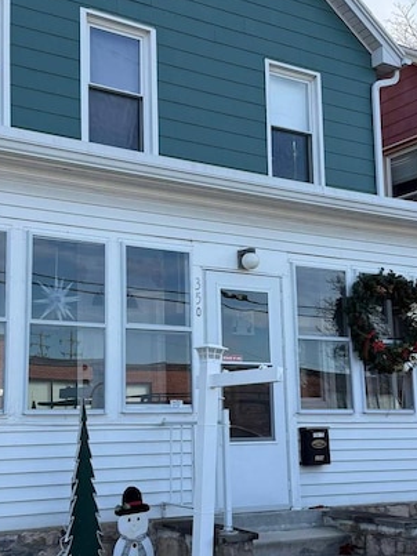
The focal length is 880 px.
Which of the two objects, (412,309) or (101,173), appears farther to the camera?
(412,309)

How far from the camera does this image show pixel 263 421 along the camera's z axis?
25.2 ft

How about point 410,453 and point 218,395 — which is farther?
point 410,453

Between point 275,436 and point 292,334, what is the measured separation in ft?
3.02

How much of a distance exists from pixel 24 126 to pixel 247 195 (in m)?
2.22

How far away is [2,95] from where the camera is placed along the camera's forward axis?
8.05 meters

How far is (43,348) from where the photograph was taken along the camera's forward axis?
653cm

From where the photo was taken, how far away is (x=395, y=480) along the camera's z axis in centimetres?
834

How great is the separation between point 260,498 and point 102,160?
3.15 meters

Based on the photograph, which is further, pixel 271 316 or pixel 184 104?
pixel 184 104

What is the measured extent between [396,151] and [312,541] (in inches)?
308

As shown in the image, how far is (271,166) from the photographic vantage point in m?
9.80

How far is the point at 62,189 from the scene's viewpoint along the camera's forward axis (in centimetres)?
672

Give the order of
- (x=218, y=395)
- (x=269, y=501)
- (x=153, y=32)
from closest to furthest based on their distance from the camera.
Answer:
(x=218, y=395), (x=269, y=501), (x=153, y=32)

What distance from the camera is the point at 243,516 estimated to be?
286 inches

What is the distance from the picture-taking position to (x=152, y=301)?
7.17m

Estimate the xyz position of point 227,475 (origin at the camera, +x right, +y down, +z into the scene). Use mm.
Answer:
(134, 1438, 6375)

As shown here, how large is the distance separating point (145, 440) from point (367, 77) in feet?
19.6

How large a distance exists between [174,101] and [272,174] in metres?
1.43

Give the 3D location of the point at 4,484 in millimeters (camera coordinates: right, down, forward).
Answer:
(-1447, 1472, 6135)

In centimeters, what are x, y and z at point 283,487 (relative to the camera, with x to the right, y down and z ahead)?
(65, 182, 763)

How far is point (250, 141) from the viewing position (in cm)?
965

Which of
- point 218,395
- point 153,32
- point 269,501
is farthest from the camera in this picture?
point 153,32
